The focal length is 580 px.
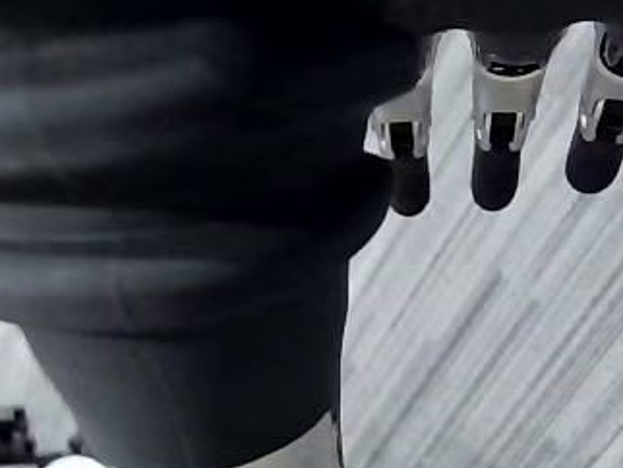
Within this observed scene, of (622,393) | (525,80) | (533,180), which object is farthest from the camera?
(533,180)

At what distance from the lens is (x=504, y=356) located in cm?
72.1

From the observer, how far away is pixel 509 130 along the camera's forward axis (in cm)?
16.2

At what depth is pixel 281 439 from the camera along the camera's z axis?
0.064 m

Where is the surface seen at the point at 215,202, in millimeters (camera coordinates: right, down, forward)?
(-8, -3, 56)

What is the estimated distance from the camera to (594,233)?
2.229ft

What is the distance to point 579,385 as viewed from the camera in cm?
62.6

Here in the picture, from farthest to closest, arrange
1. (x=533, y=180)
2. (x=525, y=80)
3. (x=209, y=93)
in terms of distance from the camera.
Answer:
1. (x=533, y=180)
2. (x=525, y=80)
3. (x=209, y=93)

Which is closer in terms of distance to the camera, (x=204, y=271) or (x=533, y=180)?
(x=204, y=271)

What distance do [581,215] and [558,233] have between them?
0.118 feet

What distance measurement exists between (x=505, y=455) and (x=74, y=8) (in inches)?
28.72

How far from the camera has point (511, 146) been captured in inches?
6.65

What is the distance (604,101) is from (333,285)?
10.5 cm

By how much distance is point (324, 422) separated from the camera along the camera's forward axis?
69 millimetres

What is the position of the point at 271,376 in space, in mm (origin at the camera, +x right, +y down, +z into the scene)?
(-4, 15, 62)

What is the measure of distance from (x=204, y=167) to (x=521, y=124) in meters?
0.128

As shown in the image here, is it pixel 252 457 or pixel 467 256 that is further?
pixel 467 256

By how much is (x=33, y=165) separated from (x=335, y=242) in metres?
0.028

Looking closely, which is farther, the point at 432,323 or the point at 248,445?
the point at 432,323

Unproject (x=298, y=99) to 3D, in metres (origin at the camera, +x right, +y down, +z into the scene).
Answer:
(-0.001, -0.012, 0.055)

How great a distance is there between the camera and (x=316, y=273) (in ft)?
0.205

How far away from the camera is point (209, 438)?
61 millimetres
